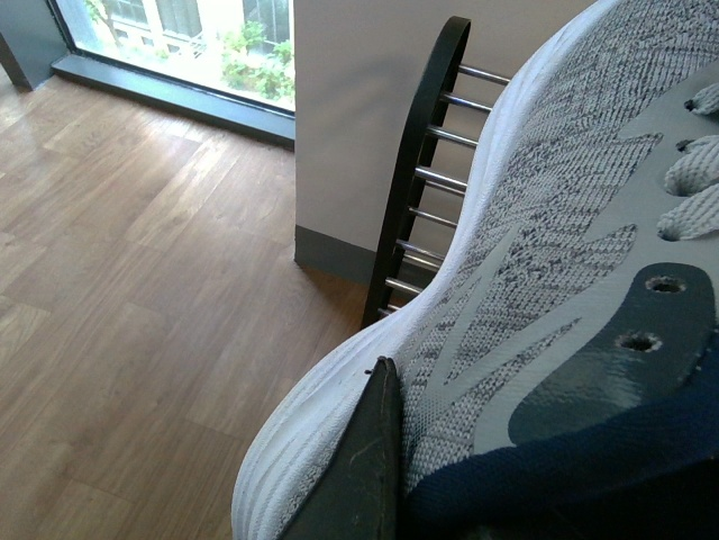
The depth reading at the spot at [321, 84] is fifty-six centimetres.
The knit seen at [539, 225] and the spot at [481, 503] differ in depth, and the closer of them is the spot at [481, 503].
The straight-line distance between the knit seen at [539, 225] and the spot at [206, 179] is one hundred three centimetres.
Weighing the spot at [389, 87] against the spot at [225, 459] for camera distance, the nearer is the spot at [389, 87].
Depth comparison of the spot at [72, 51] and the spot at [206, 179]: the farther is the spot at [72, 51].
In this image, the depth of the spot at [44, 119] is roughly one hundred ten centimetres.
